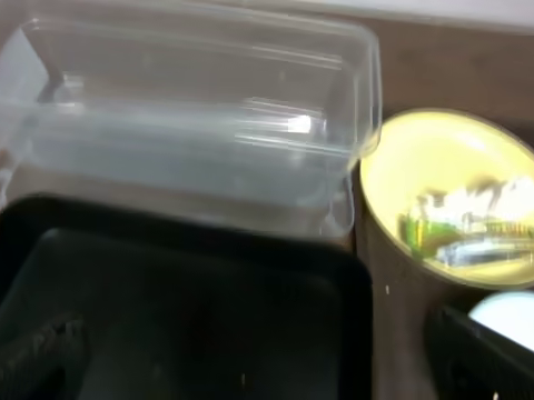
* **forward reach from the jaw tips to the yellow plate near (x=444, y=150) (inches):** 11.0
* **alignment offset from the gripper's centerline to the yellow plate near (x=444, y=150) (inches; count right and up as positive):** 7.5, -1.7
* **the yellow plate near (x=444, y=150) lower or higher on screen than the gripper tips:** higher
